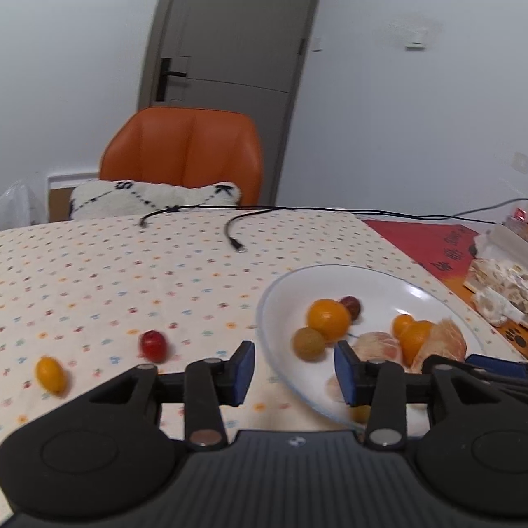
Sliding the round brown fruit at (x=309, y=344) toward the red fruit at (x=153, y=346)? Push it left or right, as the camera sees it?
Left
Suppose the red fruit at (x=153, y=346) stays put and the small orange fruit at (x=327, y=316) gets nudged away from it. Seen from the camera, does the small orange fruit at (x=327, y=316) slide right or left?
Right
